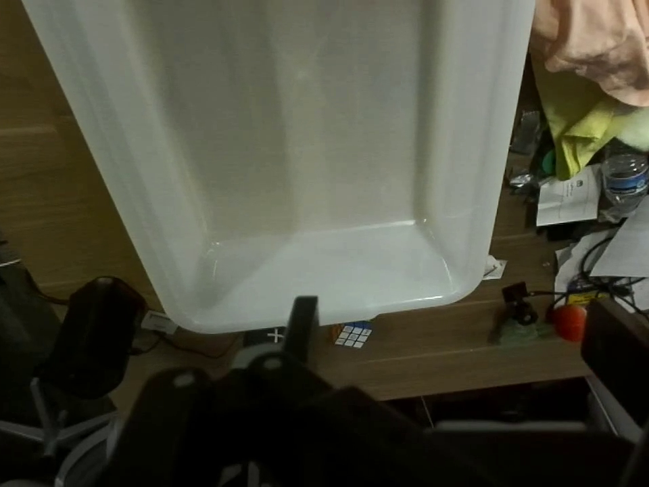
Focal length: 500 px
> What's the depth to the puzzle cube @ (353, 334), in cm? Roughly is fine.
The camera is 95 cm from the puzzle cube @ (353, 334).
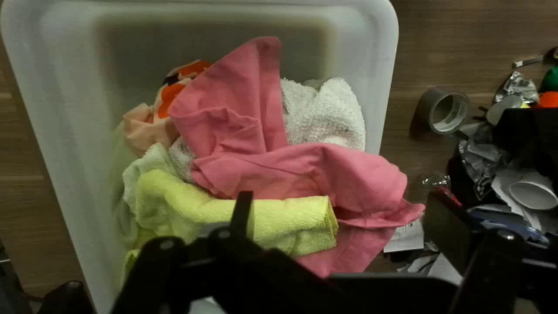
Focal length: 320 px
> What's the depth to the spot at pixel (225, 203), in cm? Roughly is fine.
The camera is 25 cm from the spot at pixel (225, 203).
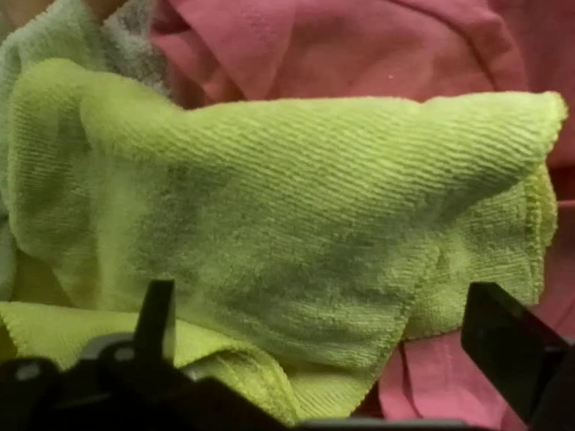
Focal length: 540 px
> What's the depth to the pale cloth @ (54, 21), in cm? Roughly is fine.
The camera is 17 cm from the pale cloth @ (54, 21).
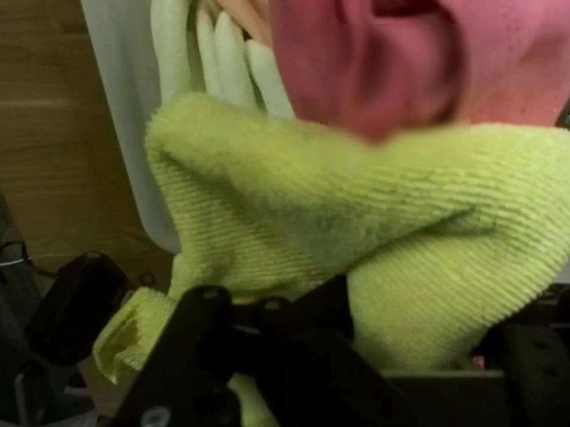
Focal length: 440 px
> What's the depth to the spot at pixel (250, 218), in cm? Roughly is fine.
The camera is 13 cm from the spot at pixel (250, 218).
